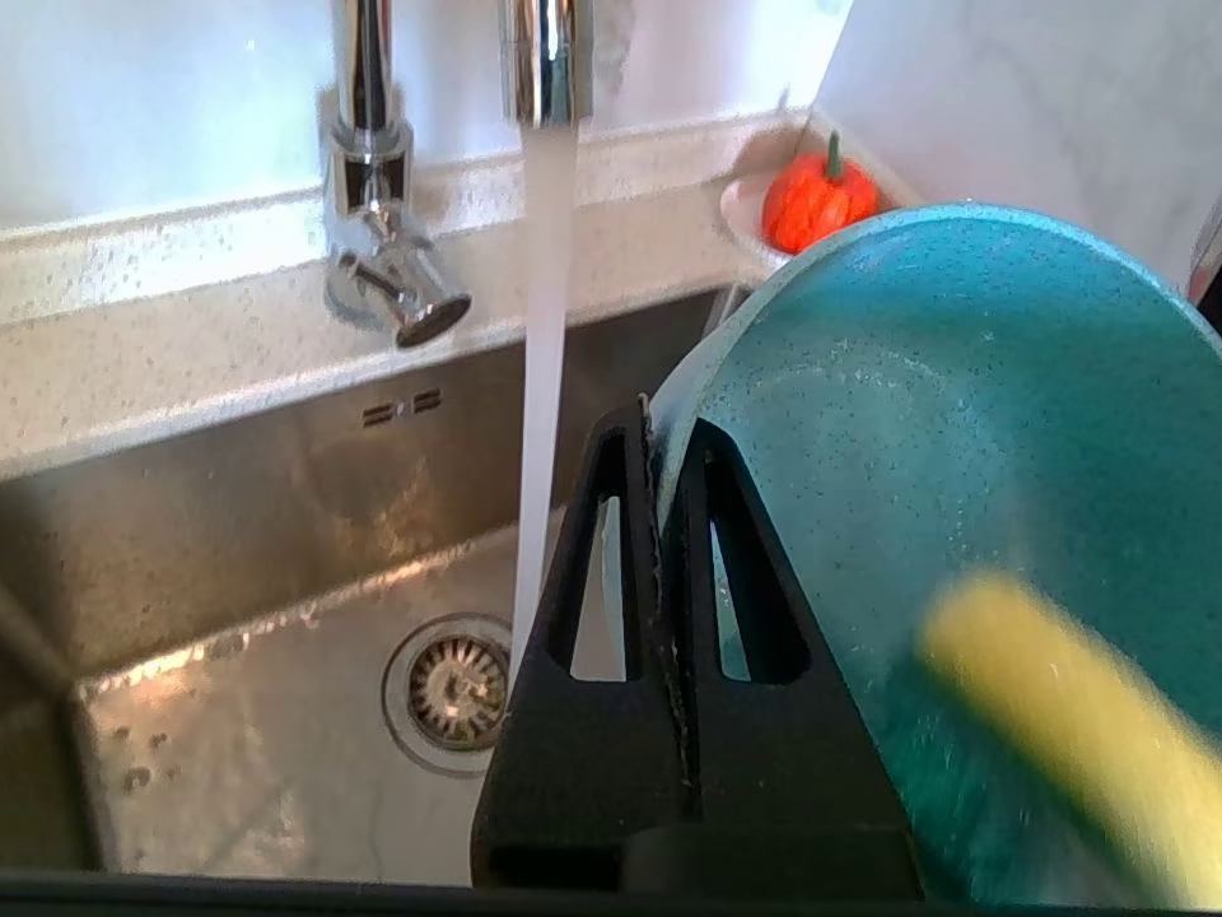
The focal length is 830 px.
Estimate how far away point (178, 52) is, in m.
0.376
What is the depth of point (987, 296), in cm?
15.9
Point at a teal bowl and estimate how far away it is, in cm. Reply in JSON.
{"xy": [990, 412], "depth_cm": 17.9}
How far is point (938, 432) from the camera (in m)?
0.183
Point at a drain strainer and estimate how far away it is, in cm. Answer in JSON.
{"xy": [447, 666], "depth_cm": 58.5}
